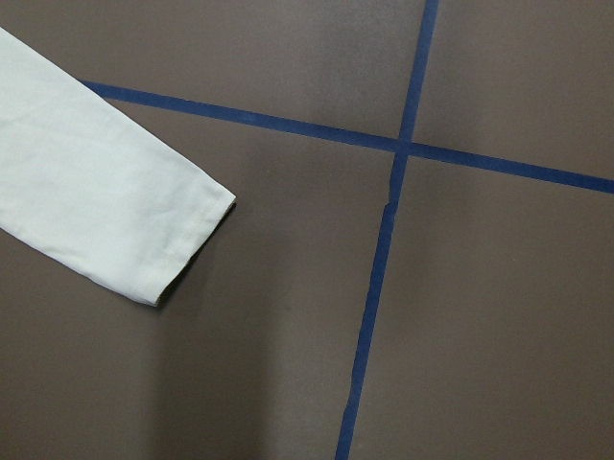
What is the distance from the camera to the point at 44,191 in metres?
0.347

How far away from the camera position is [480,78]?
1.107 feet

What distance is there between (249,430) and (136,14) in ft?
1.105

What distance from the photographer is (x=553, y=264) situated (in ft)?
1.111

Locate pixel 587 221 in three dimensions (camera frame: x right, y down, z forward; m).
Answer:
(0.212, -0.005, 0.337)

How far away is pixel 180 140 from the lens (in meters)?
0.347

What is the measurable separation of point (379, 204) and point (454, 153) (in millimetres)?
68

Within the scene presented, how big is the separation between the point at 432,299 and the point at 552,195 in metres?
0.120

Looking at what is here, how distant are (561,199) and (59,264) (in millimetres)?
395

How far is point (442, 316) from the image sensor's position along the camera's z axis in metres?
0.343

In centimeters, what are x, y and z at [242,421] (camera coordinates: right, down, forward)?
(-5.2, 15.1, 34.8)

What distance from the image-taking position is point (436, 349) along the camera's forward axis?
34.3cm

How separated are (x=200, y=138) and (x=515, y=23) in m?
0.257

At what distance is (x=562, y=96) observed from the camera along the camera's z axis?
0.336 metres

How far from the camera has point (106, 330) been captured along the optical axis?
351mm

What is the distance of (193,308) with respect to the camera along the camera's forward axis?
1.150ft

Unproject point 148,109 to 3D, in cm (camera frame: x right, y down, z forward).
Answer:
(-12.5, -9.3, 34.7)

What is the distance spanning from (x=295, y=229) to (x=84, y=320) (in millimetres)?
182
